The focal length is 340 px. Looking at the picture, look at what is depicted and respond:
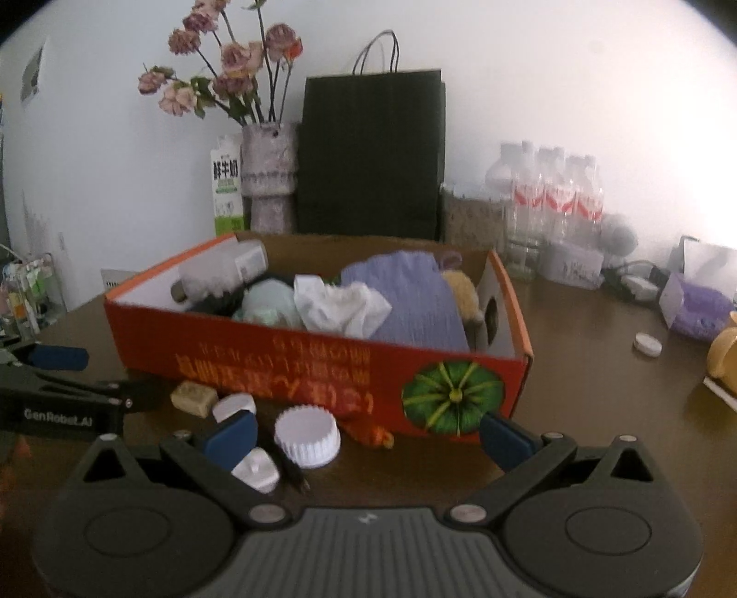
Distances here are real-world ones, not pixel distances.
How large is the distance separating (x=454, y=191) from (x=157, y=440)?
20.54 inches

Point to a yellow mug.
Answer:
(723, 354)

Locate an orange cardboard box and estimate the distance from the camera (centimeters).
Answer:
(258, 364), 21.2 centimeters

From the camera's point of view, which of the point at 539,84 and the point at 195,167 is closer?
the point at 539,84

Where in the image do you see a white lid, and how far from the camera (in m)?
(647, 344), 0.313 m

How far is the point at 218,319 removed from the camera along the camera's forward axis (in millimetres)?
202

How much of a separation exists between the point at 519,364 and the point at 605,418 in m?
0.135

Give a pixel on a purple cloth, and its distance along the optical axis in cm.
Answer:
(406, 295), 28.6 cm

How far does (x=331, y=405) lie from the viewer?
0.710 feet

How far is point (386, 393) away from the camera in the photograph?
0.200 m

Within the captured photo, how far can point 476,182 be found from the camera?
60.1 cm

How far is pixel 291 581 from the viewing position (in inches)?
1.53

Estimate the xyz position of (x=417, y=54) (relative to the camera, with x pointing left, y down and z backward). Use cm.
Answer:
(-9.3, -54.2, -50.0)

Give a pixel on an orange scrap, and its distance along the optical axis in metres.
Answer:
(369, 433), 0.207 metres

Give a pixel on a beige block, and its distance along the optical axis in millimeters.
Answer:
(194, 398), 224 millimeters

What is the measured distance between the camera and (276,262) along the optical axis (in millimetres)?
425

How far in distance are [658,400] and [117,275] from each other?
1.495 meters

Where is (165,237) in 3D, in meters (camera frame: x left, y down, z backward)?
(0.620, -0.287, -0.880)

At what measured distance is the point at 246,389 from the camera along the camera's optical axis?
22.9 cm

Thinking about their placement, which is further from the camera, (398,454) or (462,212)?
(462,212)

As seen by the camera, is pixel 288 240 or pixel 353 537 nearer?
pixel 353 537

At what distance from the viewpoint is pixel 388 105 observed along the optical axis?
1.572 ft

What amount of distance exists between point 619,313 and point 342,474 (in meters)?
0.459
